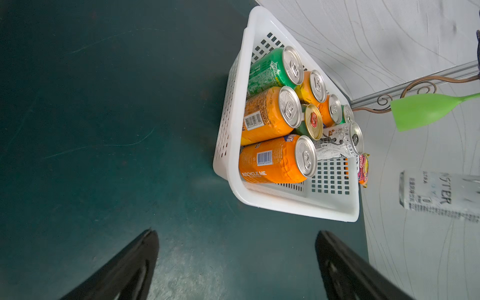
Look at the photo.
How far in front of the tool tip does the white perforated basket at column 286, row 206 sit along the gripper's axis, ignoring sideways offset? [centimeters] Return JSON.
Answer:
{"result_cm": 9}
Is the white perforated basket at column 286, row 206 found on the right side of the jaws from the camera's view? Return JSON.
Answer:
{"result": true}
